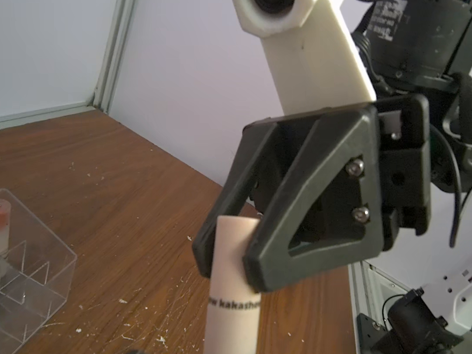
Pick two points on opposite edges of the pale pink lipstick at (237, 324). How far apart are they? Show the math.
Real size ≈ 1.8 cm
Edge pixels: (206, 321), (258, 326)
Size in the image = √((258 - 206)² + (326 - 321)²) = 52 px
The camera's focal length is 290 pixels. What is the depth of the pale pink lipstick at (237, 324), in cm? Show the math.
Depth = focal length · real size / size in the image = 290 · 1.8 / 52 = 10.0 cm
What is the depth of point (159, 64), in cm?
68.7
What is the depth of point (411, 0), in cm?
17.6
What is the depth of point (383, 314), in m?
0.535
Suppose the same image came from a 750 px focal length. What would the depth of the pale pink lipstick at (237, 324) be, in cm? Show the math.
Depth = focal length · real size / size in the image = 750 · 1.8 / 52 = 26.0 cm
